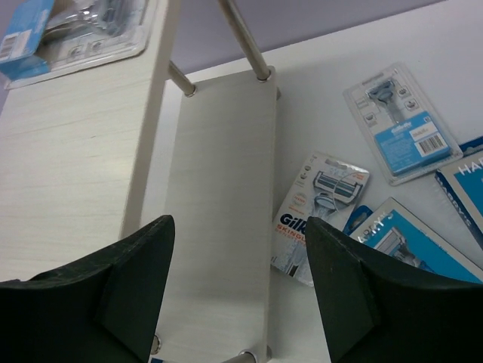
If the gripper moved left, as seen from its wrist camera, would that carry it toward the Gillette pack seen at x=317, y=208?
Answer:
no
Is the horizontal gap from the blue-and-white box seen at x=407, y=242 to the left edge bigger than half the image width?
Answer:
yes
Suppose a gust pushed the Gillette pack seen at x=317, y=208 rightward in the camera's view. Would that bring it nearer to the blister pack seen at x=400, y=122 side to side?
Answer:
yes
